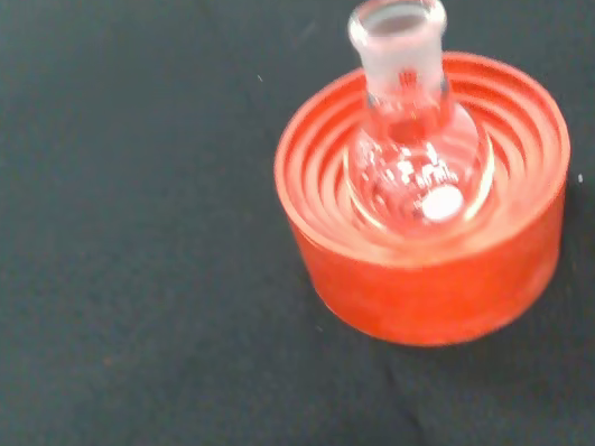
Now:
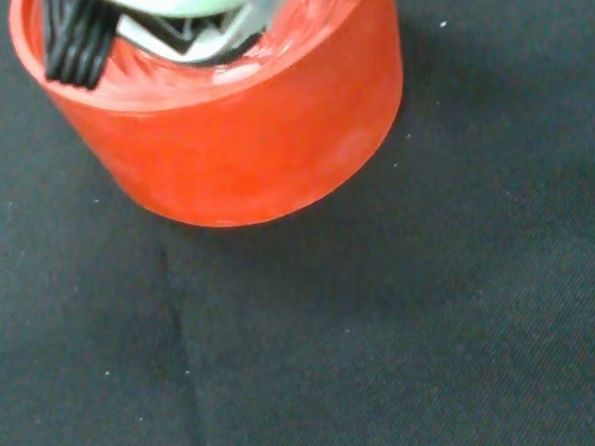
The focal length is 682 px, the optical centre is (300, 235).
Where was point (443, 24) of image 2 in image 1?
[580, 177]
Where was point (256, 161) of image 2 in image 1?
[476, 297]
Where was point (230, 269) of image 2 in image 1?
[449, 379]
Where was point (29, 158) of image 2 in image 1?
[256, 297]
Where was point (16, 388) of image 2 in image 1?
out of view
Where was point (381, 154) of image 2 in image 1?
[553, 281]
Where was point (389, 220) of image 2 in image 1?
[573, 334]
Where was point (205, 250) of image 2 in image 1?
[424, 364]
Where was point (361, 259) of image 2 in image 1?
[557, 366]
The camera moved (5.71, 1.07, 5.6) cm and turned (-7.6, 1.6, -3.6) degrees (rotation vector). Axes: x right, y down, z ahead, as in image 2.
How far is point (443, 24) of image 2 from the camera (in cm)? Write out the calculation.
Same point in image 1: (580, 177)
Lens distortion: small
With the camera's turn undone = (580, 177) rotated by (7.6, -1.6, 3.6) degrees = (569, 103)
Shift in x = 569 - 443 = 126 px
Pixels from centre = 569 - 300 = 269 px
Depth = (focal length · move right - pixels from centre · move ahead) / shift = (682 · 5.71 - 269 · 5.6) / 126 = (3894.22 - 1506.4) / 126 = 2387.82 / 126 = 19.0 cm
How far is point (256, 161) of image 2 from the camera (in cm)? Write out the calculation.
Same point in image 1: (476, 297)
Lens distortion: small
With the camera's turn undone = (476, 297) rotated by (7.6, -1.6, 3.6) degrees = (454, 217)
Shift in x = 454 - 256 = 198 px
Pixels from centre = 454 - 300 = 154 px
Depth = (focal length · move right - pixels from centre · move ahead) / shift = (682 · 5.71 - 154 · 5.6) / 198 = (3894.22 - 862.4) / 198 = 3031.82 / 198 = 15.3 cm
